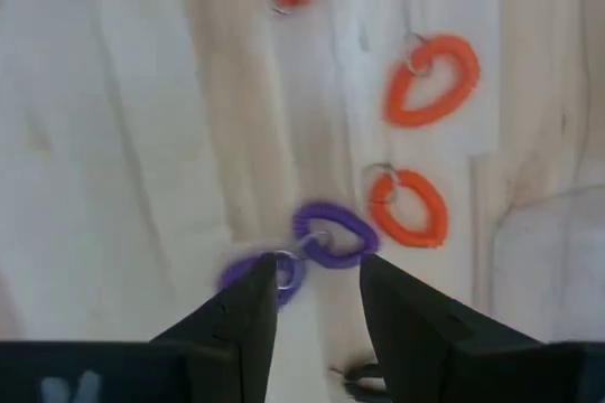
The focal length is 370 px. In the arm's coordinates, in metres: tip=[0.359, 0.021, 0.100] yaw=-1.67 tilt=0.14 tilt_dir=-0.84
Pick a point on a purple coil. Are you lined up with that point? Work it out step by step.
Purple coil: at (322, 211)
Going straight down, the gripper lands at: (285, 189)
Gap right in the picture ~ 0.021 m
Gap up in the picture ~ -0.013 m
Picture right, in the arm's axes = (cos(yaw), sin(yaw)) = (cos(-1.67), sin(-1.67)) = (-0.099, -0.995)
Picture up, in the arm's axes = (-sin(yaw), cos(yaw)) = (0.995, -0.099)
Move = gap right * picture right + gap up * picture up = 0.021 * (-0.099, -0.995) + (-0.013) * (0.995, -0.099) = (-0.015, -0.020) m
Goal = tip + move = (0.359, 0.021) + (-0.015, -0.020) = (0.344, 0.001) m
Distance to move = sqrt((-0.015)**2 + (-0.020)**2) = 0.025 m
Lined up (within 0.02 m)? 0.025 >= 0.02, so no
